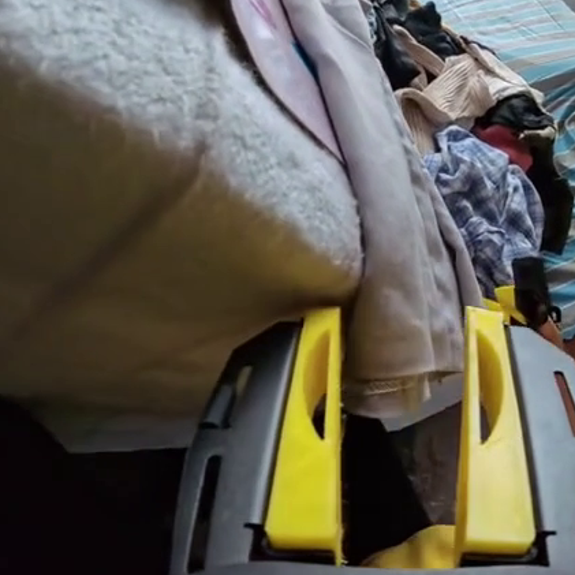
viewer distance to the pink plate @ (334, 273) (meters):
not in frame
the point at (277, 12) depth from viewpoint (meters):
0.193
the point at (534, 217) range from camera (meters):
0.681
